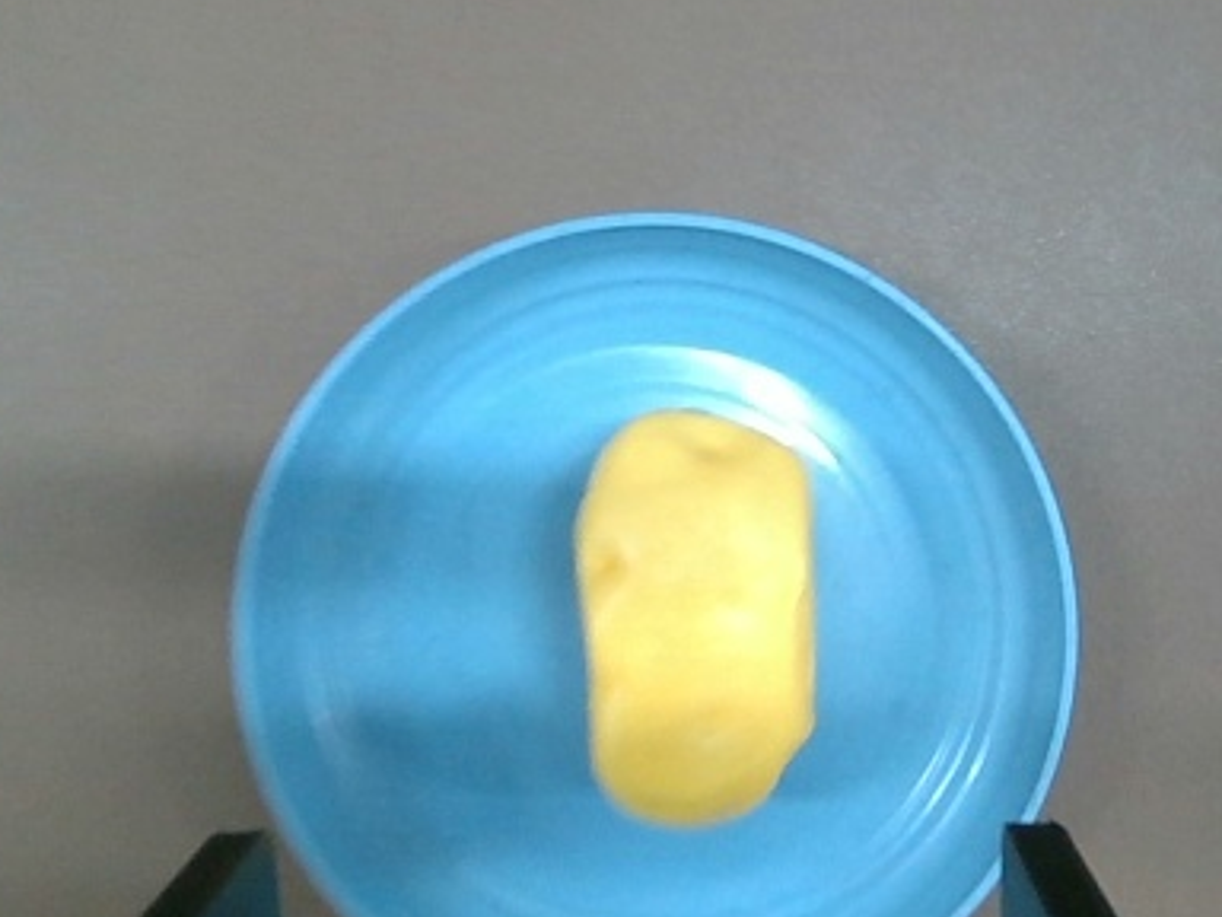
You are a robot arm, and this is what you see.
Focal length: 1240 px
Tell me the width of the potato in the real world. 0.049 metres
How much does the potato measure along its longest side? 0.089 metres
Find the depth of the potato. 0.251 metres
